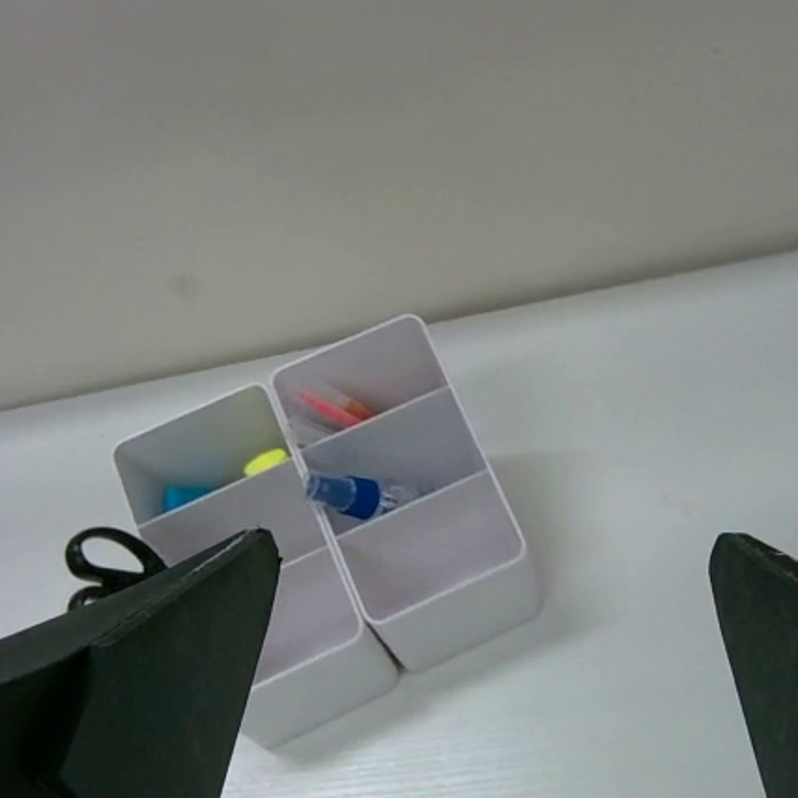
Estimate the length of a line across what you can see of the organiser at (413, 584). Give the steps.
True size: about 18.6 cm
Edges: (261, 384), (397, 673)
Size in pixels = sqrt((397 - 261)^2 + (673 - 384)^2) = 319 px
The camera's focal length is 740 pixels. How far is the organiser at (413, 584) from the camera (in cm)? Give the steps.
Depth = focal length * true size / size in pixels = 740 * 18.6 / 319 = 43.1 cm
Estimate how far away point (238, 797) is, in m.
0.408
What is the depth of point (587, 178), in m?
0.545
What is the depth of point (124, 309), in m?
0.607
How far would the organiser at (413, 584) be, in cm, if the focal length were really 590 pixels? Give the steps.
Depth = focal length * true size / size in pixels = 590 * 18.6 / 319 = 34.4 cm
